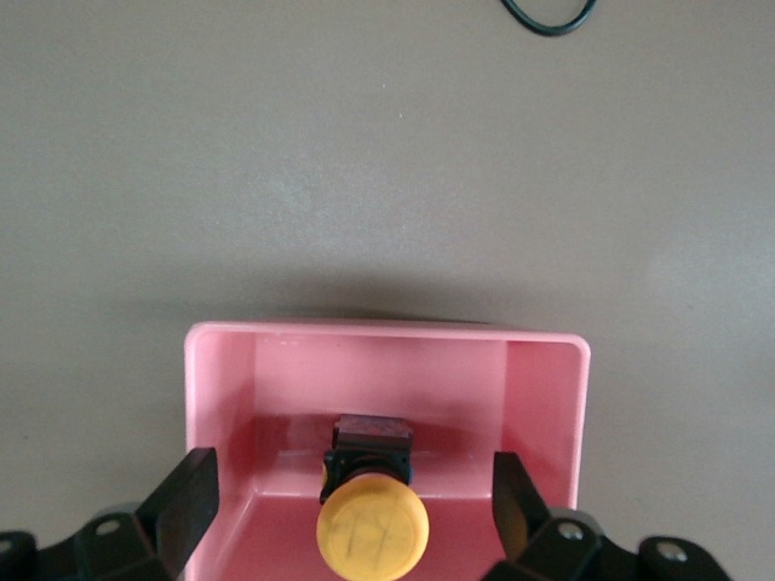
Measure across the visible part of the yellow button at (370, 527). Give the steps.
Actual size ≈ 3.8 cm
Opposite edges: (317, 527), (428, 527)
Size in pixels = 428 - 317 = 111 px
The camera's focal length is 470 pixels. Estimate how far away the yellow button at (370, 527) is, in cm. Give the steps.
Depth = focal length * actual size / size in pixels = 470 * 3.8 / 111 = 16.1 cm
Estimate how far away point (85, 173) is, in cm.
22.0
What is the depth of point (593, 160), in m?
0.23
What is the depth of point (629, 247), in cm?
24.0
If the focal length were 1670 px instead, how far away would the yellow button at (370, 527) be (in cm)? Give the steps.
Depth = focal length * actual size / size in pixels = 1670 * 3.8 / 111 = 57.2 cm
